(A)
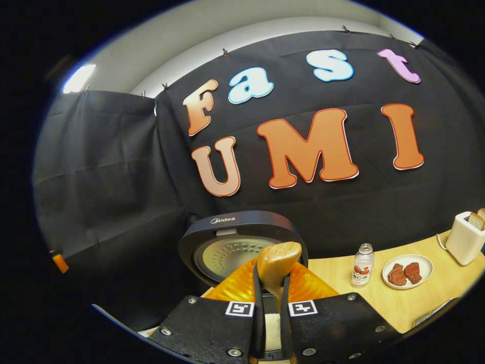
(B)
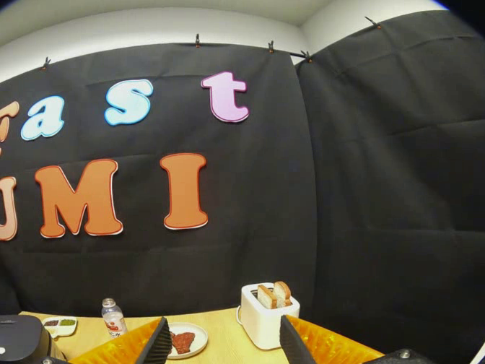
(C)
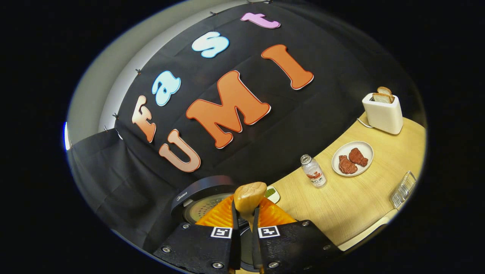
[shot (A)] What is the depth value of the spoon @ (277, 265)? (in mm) Looks like 97 mm.
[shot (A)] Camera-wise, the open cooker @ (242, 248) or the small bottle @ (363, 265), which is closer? The open cooker is nearer the lens.
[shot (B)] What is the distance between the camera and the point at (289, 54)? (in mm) About 1067 mm.
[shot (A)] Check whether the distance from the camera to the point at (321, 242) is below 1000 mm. yes
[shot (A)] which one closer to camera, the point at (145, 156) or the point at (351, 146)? The closer one is the point at (351, 146).
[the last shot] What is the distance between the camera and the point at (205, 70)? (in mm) Roughly 534 mm.
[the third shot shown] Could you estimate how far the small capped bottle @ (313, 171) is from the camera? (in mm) Estimated at 384 mm.
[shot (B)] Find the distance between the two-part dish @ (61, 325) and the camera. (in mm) 498 mm or so.
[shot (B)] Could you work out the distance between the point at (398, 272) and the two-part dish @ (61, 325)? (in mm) Somewhere around 1233 mm.
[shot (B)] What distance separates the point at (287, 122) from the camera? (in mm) Approximately 988 mm.
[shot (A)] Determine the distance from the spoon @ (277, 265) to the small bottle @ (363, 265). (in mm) roughly 428 mm
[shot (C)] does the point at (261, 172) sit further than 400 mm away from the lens yes
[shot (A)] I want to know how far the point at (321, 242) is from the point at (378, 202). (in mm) It's about 317 mm.
